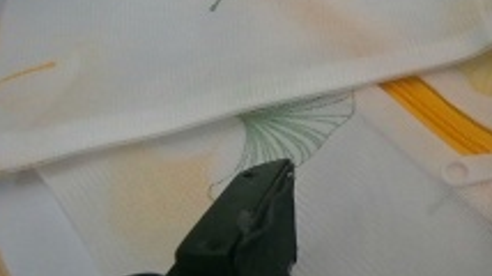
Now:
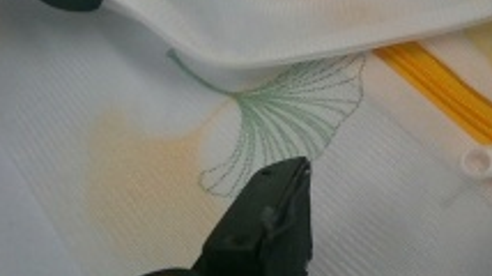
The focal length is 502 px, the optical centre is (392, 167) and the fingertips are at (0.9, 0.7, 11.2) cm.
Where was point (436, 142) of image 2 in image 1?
[420, 152]
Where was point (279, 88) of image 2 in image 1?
[280, 108]
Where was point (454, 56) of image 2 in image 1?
[436, 77]
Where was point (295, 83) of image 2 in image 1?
[295, 103]
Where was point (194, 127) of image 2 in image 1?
[205, 145]
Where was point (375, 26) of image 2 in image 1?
[362, 60]
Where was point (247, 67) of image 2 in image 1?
[249, 93]
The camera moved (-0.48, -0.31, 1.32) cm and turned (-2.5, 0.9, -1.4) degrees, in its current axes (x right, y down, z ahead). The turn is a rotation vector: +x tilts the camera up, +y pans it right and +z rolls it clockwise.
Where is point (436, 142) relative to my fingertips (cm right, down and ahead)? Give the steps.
Match in image 1: (420, 152)
Lens distortion: small
Without the rotation = (420, 152) rotated by (2.5, -0.9, 1.4) degrees = (413, 131)
Shift in x = 413 - 436 = -23 px
Pixels from centre = 413 - 392 = 21 px
Depth = (focal length × move right - pixels from centre × move ahead) / shift = (502 × (-0.48) - 21 × 1.32) / (-23) = (-240.96 - 27.72) / (-23) = -268.68 / (-23) = 11.7 cm
Right of the camera = (x - centre x) × depth / focal length = (436 - 392) × 11.7 / 502 = 1.0 cm
Down from the camera = (y - centre y) × depth / focal length = (142 - 167) × 11.7 / 502 = -0.6 cm
From the fingertips = (right, down, depth) - fingertips = (1.0, -0.6, 11.7) - (0.9, 0.7, 11.2) = (0.1, -1.3, 0.5) cm
Between the fingers? maybe
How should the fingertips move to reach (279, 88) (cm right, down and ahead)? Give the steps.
Match in image 1: (280, 108)
Lens distortion: small
Without the rotation = (280, 108) rotated by (2.5, -0.9, 1.4) degrees = (273, 83)
Shift in x = 273 - 279 = -6 px, too small to triangulate
Estimated depth ≈ 13.4 cm
Right of the camera = (x - centre x) × depth / focal length = (279 - 392) × 13.4 / 502 = -3.0 cm
Down from the camera = (y - centre y) × depth / focal length = (88 - 167) × 13.4 / 502 = -2.1 cm
From the fingertips = (right, down, depth) - fingertips = (-3.0, -2.1, 13.4) - (0.9, 0.7, 11.2) = (-3.9, -2.8, 2.2) cm
Between the fingers? no
